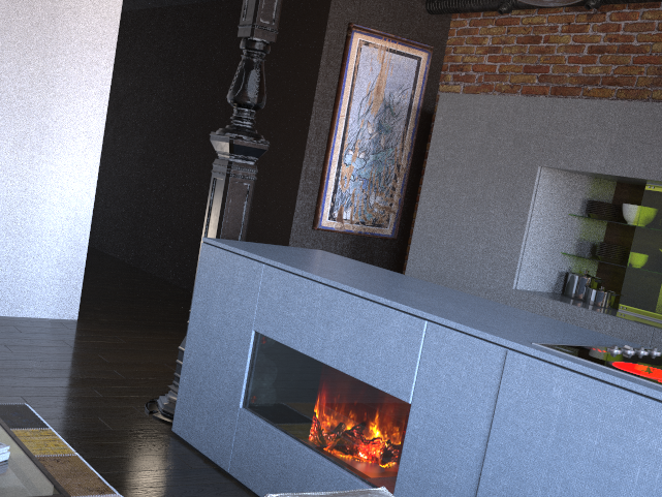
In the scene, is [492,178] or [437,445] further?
[492,178]

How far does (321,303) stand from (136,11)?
6743 millimetres

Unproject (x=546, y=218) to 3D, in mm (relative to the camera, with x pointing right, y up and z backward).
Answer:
(1254, 171, -5460)

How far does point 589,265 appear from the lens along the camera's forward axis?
577 centimetres

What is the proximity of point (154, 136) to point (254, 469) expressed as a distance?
569 centimetres

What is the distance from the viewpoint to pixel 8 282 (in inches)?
212

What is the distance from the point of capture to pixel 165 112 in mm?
8314

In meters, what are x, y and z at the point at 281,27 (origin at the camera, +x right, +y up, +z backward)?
(-0.37, 1.64, -6.90)

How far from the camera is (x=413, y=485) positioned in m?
2.61

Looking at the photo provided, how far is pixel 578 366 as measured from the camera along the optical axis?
86.8 inches

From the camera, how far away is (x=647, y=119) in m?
4.83

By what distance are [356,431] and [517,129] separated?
3104 millimetres

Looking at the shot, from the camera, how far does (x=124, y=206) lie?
29.1 feet

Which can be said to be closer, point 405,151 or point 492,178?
point 492,178

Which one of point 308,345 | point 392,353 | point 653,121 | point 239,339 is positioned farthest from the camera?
point 653,121

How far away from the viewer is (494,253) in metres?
5.55

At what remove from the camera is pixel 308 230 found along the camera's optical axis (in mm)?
6634

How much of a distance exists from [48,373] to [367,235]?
3114 mm

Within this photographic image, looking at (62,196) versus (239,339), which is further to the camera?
(62,196)

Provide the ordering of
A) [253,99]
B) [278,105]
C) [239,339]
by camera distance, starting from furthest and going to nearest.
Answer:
[278,105]
[253,99]
[239,339]

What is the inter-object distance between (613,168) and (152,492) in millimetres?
3067

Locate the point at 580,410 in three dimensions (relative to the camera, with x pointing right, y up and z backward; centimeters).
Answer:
(59, -38, -219)

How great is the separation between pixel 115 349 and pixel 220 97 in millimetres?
3056
